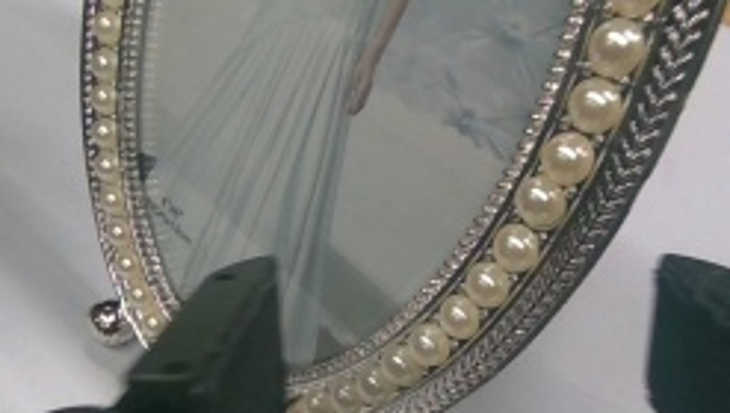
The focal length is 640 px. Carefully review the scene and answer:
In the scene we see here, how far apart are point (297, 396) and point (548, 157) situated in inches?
2.74

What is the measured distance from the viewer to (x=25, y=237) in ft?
0.62

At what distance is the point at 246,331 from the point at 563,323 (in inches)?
5.34

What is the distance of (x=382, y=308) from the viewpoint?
11.4 cm

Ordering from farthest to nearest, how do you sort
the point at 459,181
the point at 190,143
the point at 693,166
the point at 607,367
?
the point at 693,166, the point at 607,367, the point at 190,143, the point at 459,181

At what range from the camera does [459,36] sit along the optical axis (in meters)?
0.11

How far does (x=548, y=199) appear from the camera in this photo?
3.53 inches

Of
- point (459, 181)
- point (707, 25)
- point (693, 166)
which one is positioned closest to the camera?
point (707, 25)

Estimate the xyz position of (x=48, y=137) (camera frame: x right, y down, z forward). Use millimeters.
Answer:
(-103, -22, 219)

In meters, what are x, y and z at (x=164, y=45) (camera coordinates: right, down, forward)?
(-0.045, -0.036, 0.152)

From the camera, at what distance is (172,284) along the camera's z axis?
14.8 centimetres

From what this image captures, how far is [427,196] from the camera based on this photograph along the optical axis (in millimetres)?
108

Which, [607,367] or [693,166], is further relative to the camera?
[693,166]

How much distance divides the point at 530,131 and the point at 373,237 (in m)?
0.04

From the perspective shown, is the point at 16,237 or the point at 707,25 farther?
the point at 16,237

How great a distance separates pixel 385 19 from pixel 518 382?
0.11m

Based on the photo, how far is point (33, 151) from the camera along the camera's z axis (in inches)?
8.43

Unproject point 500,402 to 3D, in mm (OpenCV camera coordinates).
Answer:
(37, 53, 168)

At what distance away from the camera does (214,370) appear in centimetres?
6.8

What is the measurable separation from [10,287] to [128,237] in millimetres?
47

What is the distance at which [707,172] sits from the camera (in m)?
0.25
